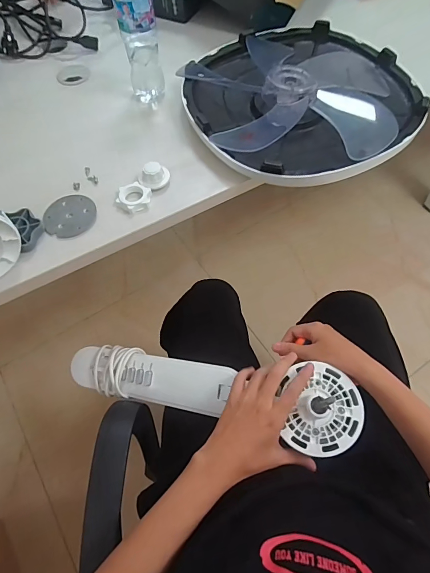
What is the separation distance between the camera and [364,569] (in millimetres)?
329

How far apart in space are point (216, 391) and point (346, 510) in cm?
21.7

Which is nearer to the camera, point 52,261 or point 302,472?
point 302,472

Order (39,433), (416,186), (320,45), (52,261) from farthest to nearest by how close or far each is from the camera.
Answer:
(416,186)
(39,433)
(320,45)
(52,261)

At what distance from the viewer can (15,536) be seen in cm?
99.7

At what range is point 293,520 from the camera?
0.399 metres

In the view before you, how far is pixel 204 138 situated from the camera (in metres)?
0.597

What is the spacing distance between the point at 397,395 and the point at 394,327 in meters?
1.044

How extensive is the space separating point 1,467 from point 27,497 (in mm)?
129

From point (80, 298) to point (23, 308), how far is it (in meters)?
0.213

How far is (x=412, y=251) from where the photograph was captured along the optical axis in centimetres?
150.3

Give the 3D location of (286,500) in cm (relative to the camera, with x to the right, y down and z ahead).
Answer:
(8.6, 25.8, 42.0)

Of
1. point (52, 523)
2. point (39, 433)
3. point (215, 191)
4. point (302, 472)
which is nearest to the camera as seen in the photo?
point (302, 472)

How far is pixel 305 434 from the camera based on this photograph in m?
0.444

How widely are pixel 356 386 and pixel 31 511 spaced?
1.067m

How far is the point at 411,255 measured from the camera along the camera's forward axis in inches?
58.44

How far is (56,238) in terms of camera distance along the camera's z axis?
53.5 cm

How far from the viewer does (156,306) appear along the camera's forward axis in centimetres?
138.8

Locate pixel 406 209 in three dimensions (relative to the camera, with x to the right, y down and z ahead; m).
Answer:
(0.838, -0.335, 1.548)

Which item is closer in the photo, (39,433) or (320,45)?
(320,45)

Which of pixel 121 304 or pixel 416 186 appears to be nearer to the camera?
pixel 121 304

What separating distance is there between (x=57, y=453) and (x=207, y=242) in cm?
93.1

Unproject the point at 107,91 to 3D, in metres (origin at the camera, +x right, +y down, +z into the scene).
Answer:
(-0.216, -0.391, 0.710)
